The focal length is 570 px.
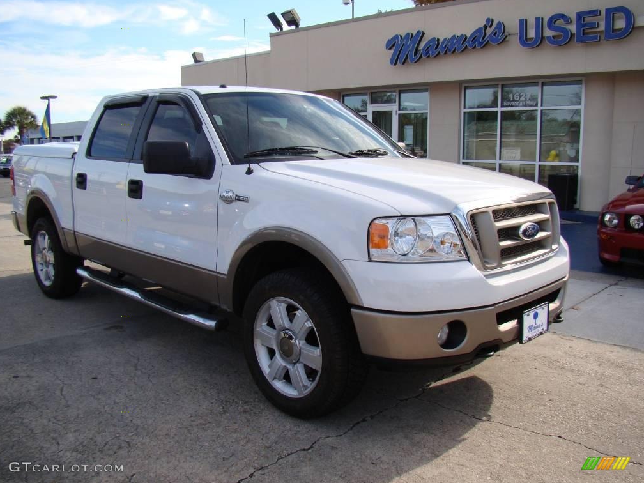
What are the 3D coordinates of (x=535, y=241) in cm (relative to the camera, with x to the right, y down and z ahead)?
(131, 0, 352)

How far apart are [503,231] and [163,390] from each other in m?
2.40

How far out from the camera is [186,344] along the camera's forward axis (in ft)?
15.5

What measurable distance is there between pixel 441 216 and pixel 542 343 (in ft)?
7.74

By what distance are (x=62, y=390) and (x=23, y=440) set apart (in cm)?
65

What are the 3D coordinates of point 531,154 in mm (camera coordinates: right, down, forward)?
(5041, -2095, 13777)

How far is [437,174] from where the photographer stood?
3.61 meters

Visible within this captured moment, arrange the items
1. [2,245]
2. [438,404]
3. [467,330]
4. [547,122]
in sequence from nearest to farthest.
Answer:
[467,330] < [438,404] < [2,245] < [547,122]

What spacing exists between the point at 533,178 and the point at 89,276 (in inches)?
447

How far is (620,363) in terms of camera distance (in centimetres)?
431

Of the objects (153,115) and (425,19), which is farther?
(425,19)

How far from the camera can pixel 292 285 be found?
3.21m

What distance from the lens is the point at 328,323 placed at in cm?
304

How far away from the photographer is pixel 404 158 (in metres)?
4.35

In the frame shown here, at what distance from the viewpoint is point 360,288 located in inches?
114

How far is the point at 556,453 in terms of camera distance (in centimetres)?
304

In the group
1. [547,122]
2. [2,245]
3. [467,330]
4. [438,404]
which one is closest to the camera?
[467,330]

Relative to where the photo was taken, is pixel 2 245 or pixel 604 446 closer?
pixel 604 446

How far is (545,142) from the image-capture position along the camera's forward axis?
533 inches

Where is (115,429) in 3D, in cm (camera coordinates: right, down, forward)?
(-118, 107, 328)

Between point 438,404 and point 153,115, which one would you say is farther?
point 153,115

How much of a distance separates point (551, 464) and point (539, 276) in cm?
102

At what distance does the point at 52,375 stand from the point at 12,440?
0.92m
